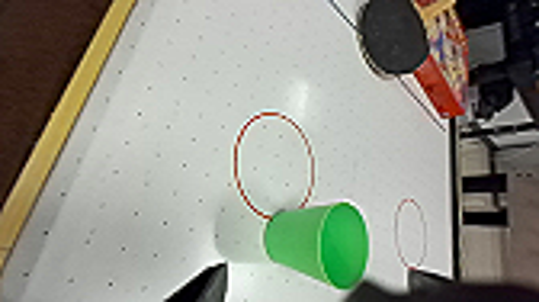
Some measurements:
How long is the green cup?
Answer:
0.102 meters.
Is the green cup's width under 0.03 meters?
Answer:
No.
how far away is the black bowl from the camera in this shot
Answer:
0.504 meters.
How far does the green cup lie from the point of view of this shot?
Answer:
0.242 meters.
